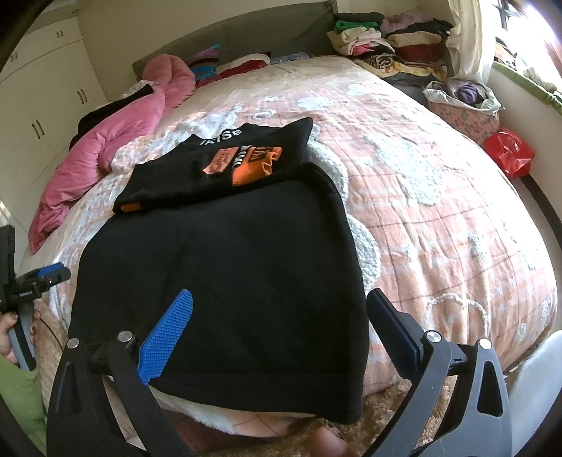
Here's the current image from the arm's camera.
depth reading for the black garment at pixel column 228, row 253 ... 219 mm
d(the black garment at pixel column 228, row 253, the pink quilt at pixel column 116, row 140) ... 766 mm
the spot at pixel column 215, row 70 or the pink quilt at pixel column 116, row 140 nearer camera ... the pink quilt at pixel column 116, row 140
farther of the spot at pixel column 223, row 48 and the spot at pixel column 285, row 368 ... the spot at pixel column 223, row 48
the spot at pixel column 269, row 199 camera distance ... 254 mm
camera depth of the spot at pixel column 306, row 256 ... 199 mm
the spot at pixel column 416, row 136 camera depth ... 299 mm
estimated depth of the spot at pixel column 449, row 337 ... 128 mm
